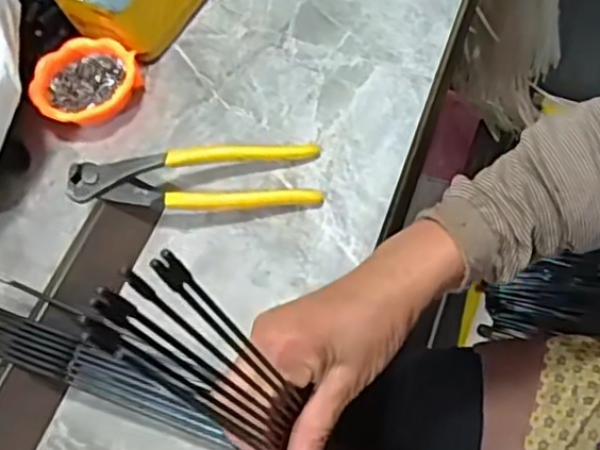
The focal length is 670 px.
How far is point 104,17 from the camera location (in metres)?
0.55

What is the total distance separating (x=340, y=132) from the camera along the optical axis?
0.51m

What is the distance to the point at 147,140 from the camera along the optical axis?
54.5cm

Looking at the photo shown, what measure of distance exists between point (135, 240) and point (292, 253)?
0.376 ft

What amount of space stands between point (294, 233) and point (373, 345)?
0.13m

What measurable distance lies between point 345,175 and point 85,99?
223 millimetres

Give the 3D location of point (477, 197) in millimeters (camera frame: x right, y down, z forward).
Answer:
(110, -17, 401)

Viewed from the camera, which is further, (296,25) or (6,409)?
(296,25)

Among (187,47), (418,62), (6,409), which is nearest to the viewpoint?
(6,409)

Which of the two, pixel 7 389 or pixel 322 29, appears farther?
pixel 322 29

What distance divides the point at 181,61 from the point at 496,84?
732mm

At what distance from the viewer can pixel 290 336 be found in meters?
0.36

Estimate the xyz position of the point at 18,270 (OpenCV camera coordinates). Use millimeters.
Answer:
(-192, 30, 510)

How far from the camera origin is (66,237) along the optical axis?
1.686ft

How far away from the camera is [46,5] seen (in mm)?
582

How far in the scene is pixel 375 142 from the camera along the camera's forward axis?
498mm

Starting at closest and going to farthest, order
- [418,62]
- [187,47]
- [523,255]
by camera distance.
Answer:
[523,255] < [418,62] < [187,47]

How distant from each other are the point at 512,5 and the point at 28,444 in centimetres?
86.3

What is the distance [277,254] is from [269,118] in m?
0.12

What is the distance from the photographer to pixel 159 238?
50.1 centimetres

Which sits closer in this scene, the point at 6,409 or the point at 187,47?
the point at 6,409

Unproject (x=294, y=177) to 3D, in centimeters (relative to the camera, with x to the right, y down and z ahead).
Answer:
(-0.3, -3.6, 49.9)

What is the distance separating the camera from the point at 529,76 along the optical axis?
1.14m
